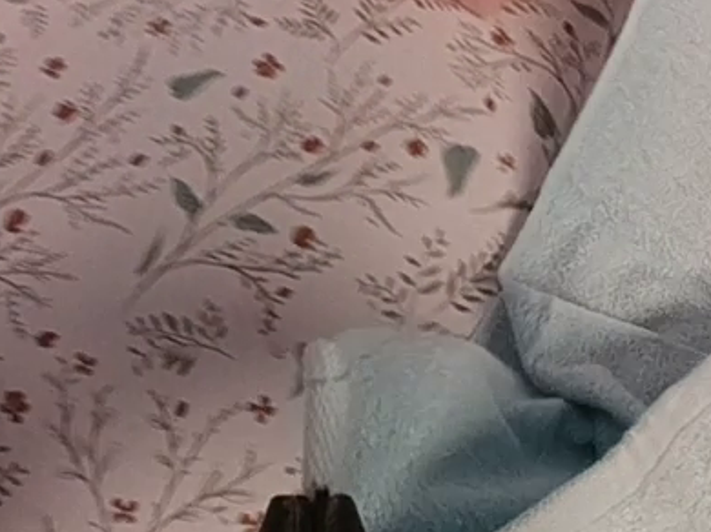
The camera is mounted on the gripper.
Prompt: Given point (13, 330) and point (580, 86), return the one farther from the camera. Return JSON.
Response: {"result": "point (580, 86)"}

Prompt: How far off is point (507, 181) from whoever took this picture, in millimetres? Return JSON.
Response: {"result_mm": 320}

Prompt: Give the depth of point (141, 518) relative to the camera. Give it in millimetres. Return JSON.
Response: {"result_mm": 264}

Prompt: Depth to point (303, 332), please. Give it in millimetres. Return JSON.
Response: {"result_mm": 294}

